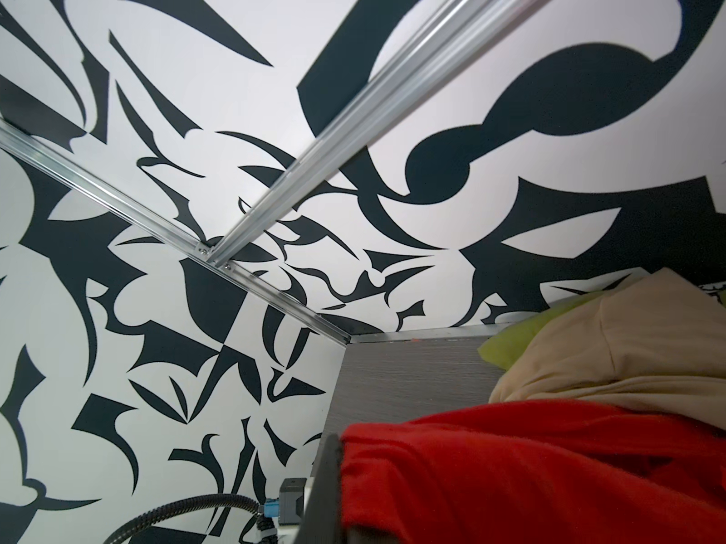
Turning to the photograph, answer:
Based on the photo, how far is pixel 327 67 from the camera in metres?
0.281

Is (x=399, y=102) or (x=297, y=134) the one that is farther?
(x=297, y=134)

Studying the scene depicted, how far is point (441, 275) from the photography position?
51.3 cm

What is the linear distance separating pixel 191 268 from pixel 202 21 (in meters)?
0.504

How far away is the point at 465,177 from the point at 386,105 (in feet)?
0.411

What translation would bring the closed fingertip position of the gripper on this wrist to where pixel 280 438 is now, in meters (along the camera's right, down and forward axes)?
(-0.198, 0.331, 0.642)

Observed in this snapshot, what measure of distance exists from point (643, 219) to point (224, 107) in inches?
18.24

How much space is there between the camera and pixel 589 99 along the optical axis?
0.246 m

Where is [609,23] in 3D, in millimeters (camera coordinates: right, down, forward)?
(159, -151, 207)

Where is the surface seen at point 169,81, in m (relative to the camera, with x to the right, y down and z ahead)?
(-0.225, -0.207, 0.342)

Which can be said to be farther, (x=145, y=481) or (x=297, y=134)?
(x=145, y=481)

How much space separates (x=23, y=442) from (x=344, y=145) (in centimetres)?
66.2

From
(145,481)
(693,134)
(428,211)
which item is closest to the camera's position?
(693,134)

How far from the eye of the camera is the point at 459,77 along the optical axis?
0.262 metres

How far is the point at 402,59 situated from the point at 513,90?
0.315 feet

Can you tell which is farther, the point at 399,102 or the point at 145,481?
the point at 145,481

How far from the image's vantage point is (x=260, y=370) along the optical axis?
0.730 m

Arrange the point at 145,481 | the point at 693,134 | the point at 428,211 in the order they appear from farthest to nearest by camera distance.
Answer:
the point at 145,481, the point at 428,211, the point at 693,134

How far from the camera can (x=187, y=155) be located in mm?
441

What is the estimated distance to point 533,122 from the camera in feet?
0.902

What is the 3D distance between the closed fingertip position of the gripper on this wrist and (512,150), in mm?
304

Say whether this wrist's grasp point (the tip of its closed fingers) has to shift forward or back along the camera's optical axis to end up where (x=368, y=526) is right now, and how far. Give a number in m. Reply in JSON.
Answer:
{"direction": "back", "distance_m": 0.035}

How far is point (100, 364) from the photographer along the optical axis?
538mm

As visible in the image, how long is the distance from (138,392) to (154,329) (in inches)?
4.51

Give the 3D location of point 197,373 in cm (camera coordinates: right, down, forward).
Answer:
(-36.0, 20.6, 64.1)

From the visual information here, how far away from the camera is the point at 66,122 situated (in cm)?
45.2

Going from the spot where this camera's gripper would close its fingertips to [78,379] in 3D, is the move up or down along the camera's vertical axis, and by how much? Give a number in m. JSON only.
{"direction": "down", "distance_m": 0.128}
